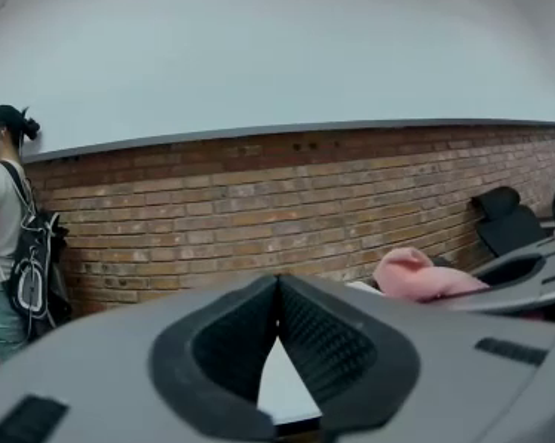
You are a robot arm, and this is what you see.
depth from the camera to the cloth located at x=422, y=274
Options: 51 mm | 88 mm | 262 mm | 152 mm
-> 152 mm
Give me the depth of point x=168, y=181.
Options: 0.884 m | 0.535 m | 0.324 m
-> 0.884 m
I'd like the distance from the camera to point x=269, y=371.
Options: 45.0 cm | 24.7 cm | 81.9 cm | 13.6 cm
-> 45.0 cm
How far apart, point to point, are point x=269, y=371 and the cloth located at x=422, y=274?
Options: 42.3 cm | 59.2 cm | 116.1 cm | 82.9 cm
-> 42.3 cm
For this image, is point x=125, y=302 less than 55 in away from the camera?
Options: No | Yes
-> Yes
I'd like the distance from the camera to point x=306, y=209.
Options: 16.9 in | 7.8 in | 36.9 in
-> 36.9 in
